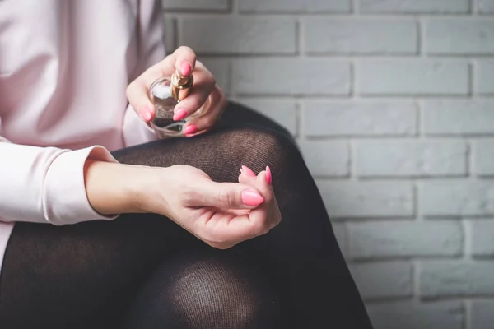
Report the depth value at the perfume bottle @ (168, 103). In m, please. 1.08 m.
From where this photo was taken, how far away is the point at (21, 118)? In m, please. 1.22 m.
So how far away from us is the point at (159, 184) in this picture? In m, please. 0.96 m.
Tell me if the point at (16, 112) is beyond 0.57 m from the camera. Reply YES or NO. YES.
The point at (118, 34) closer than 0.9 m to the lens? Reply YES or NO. NO.
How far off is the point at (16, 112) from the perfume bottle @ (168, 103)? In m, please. 0.29 m.
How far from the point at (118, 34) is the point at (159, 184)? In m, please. 0.43 m.
